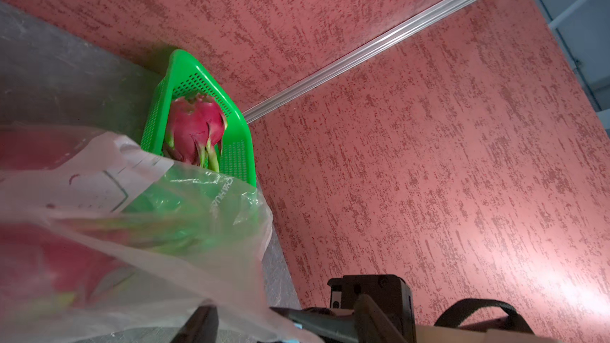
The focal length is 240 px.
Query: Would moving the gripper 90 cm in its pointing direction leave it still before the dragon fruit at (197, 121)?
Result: No.
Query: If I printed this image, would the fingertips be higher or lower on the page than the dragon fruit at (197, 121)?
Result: Lower.
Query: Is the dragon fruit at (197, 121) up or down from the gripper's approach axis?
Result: Down.
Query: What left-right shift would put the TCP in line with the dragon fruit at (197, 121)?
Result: 17 cm to the left.
